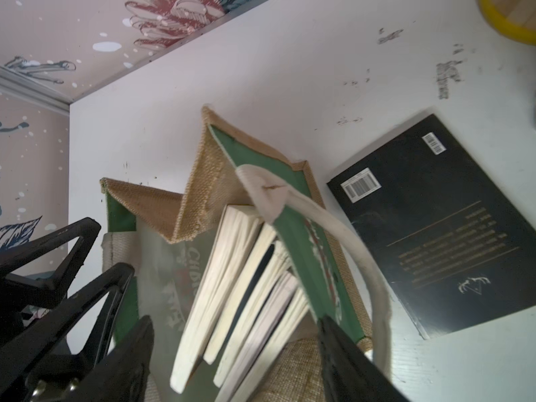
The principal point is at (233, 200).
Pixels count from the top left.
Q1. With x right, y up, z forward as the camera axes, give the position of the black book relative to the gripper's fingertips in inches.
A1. 10.2, -0.8, 6.1

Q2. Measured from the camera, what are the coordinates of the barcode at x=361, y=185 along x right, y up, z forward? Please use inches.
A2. 6.7, 0.7, 12.0

